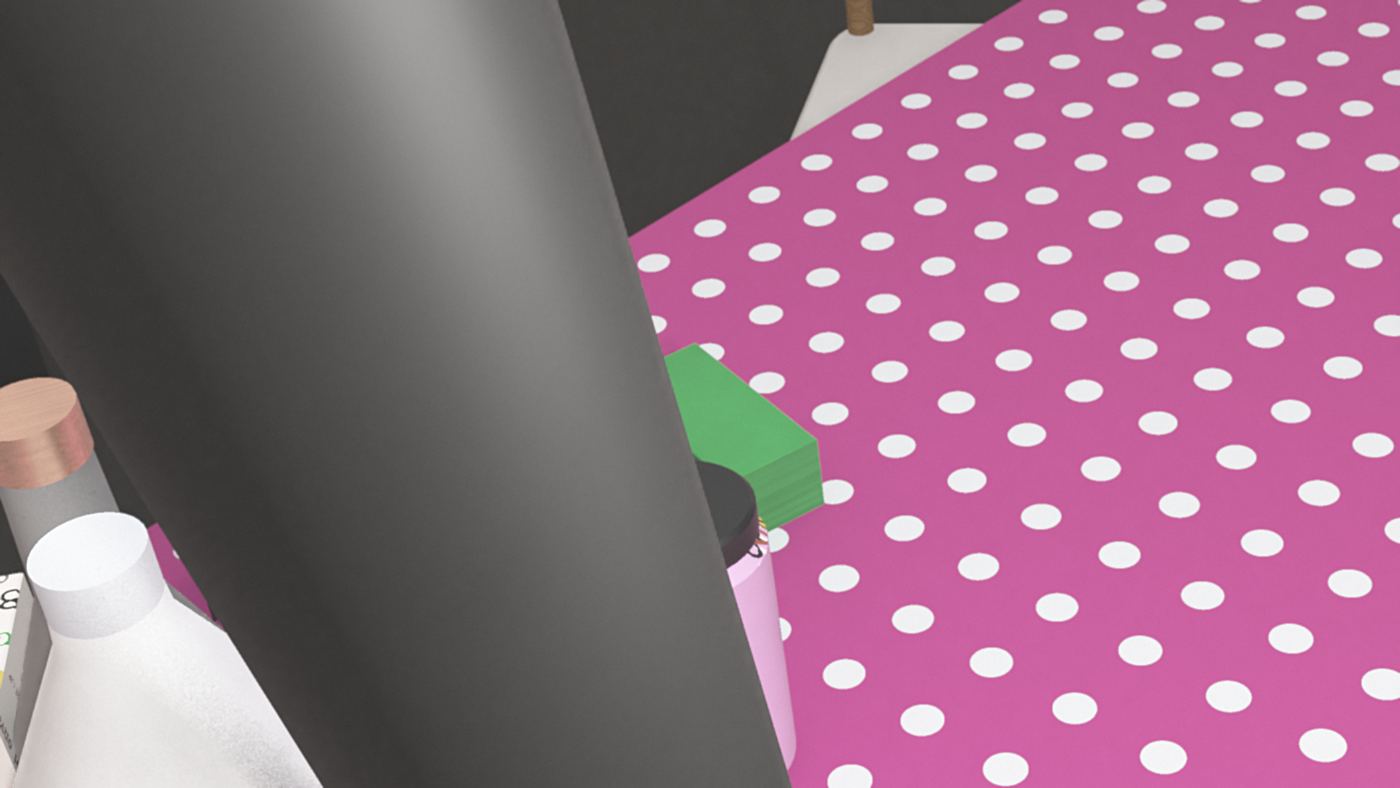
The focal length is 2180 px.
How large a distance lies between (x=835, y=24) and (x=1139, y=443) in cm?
244.4

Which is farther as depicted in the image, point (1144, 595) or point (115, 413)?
point (1144, 595)

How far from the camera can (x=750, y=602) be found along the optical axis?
81.2cm

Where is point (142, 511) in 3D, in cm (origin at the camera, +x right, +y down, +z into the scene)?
(-66.1, 13.9, 258.3)

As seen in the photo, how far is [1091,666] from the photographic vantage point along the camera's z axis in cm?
90.7

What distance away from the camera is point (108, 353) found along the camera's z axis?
234 millimetres

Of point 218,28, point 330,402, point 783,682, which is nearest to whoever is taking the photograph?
point 218,28

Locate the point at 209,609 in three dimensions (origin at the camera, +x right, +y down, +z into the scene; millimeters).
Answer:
(-224, 98, 996)

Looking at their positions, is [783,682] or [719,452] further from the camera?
[719,452]

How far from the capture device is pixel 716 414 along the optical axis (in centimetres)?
101.8

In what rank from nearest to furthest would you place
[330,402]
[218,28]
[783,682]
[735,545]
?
1. [218,28]
2. [330,402]
3. [735,545]
4. [783,682]

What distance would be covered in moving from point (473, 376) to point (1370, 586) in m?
0.754

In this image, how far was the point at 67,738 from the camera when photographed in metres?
0.549

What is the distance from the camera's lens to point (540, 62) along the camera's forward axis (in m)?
0.235

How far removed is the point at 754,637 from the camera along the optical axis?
0.822 m

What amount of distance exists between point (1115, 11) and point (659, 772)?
1140 mm

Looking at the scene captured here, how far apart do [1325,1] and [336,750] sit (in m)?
1.182

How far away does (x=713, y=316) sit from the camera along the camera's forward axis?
1156mm

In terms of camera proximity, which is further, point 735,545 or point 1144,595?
point 1144,595

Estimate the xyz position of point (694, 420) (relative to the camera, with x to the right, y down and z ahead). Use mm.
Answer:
(-3, 12, 1017)

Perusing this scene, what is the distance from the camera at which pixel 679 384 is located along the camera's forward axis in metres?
1.042

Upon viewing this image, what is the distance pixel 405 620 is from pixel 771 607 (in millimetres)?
568

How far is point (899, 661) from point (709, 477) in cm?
15.2
